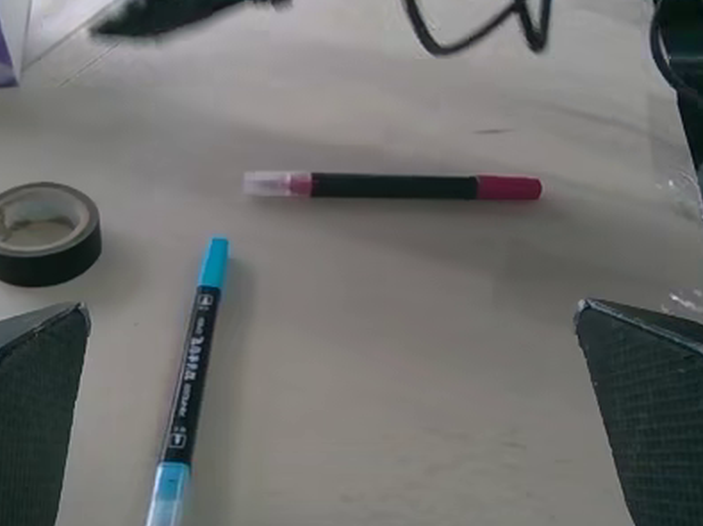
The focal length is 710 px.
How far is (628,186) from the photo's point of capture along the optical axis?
0.385m

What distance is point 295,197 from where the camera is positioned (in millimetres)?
339

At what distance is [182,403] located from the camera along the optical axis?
0.228m

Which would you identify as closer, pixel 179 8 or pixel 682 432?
pixel 682 432

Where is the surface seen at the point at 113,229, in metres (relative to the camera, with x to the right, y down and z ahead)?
(-0.104, -0.015, 0.302)

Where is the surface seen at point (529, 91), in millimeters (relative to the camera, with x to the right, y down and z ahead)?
(107, -104, 451)

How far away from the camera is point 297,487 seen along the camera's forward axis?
219 mm

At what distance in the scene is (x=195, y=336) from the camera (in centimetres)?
25.2

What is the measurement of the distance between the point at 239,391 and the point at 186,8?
179mm

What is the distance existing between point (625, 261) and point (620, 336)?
256mm

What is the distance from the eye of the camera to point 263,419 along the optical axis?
0.777 feet

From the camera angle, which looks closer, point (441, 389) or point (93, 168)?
point (441, 389)

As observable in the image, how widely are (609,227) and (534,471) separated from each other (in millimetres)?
158

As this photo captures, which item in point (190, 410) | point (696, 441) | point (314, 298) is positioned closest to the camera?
point (696, 441)

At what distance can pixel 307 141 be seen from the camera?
14.82 inches

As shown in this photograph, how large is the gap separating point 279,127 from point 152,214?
0.100 metres

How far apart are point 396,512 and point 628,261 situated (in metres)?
0.180

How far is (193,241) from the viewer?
0.995ft

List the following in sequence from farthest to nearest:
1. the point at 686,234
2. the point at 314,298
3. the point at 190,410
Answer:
the point at 686,234, the point at 314,298, the point at 190,410

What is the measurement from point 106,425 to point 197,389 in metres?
0.032

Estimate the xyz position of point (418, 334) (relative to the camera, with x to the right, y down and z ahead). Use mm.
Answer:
(25, 28, 279)

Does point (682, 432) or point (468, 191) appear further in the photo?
point (468, 191)

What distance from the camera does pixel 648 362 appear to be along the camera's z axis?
0.089 m
